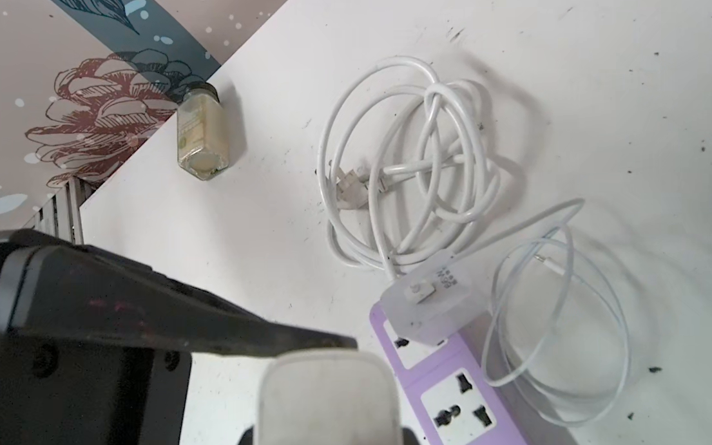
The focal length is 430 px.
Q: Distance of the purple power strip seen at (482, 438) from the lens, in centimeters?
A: 25.7 centimeters
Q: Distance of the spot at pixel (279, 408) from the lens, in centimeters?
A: 7.7 centimeters
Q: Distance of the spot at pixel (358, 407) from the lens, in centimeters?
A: 7.8 centimeters
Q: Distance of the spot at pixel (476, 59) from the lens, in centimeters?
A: 38.5 centimeters
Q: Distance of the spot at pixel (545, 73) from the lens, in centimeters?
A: 35.2 centimeters
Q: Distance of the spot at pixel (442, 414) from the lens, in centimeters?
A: 27.0 centimeters
